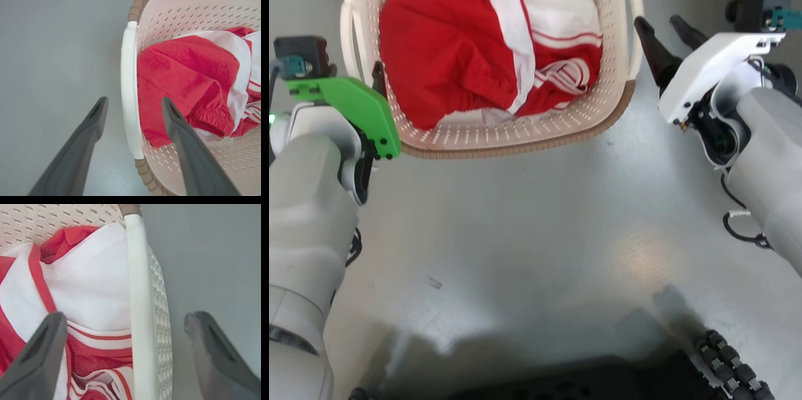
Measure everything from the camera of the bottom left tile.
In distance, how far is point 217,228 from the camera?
10.80 inches

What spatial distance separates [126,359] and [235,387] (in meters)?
0.160

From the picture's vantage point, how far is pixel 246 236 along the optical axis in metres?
0.266

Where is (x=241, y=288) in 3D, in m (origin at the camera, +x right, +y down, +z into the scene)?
(0.093, -0.011, 0.263)

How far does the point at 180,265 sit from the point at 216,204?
62mm

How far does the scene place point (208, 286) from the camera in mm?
271

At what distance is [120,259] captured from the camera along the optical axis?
0.231 m

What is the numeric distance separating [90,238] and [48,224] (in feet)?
0.141

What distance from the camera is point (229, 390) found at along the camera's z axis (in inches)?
3.23

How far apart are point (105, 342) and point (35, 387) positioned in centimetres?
15.3

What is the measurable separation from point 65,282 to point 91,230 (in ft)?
0.156

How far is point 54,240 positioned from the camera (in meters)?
0.265

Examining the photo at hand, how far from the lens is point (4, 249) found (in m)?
0.288

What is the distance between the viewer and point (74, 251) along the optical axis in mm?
244

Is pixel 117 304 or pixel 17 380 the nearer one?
pixel 17 380

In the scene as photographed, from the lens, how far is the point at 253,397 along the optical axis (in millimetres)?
78

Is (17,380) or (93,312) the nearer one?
(17,380)

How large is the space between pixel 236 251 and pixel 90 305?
0.134 m

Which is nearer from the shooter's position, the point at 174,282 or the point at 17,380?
the point at 17,380

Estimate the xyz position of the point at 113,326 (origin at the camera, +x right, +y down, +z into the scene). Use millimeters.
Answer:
(-13, 19, 233)

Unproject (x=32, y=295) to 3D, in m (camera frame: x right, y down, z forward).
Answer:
(-0.073, -0.004, 0.229)
